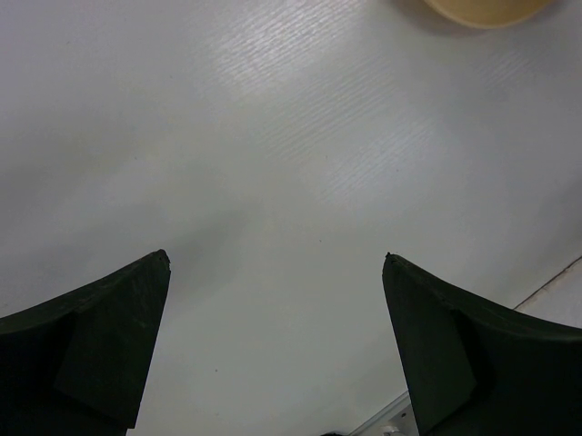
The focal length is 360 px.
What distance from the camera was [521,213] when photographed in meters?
0.38

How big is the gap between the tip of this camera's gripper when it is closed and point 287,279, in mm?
175

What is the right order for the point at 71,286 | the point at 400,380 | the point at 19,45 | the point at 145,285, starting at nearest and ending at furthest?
1. the point at 145,285
2. the point at 19,45
3. the point at 71,286
4. the point at 400,380

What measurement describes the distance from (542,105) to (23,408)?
1.422ft

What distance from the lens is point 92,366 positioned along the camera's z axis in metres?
0.09

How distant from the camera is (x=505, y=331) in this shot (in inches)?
2.68

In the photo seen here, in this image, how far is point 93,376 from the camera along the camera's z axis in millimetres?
90

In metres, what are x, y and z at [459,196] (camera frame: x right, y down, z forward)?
(0.163, -0.021, 0.351)

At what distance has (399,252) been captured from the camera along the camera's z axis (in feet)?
1.15

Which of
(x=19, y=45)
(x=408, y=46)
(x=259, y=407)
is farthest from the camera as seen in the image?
(x=259, y=407)

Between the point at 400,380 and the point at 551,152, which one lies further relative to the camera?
the point at 400,380

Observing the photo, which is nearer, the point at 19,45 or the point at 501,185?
the point at 19,45

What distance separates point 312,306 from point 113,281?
0.25 metres

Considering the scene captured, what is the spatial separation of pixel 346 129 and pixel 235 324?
0.639 feet

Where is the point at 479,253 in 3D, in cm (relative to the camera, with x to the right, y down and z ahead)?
(20.0, 3.8, 38.3)

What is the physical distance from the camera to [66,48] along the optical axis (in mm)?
221

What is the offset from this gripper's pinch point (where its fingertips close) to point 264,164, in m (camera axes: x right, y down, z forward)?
(-0.017, -0.061, 0.131)

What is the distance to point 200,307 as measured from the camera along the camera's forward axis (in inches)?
11.91

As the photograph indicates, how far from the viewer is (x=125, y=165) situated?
251 millimetres

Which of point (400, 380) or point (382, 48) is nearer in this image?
point (382, 48)

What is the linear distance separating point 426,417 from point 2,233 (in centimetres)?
28.0

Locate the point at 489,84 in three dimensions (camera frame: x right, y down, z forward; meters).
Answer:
(0.178, -0.122, 0.321)

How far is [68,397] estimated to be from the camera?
80 mm

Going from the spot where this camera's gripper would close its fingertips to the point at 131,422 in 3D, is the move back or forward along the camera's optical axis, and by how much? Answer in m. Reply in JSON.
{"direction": "back", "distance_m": 0.037}

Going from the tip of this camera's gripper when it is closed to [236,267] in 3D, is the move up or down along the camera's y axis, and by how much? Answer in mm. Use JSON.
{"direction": "down", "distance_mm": 23}

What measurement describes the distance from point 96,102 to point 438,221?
309mm

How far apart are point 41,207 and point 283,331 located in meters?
0.22
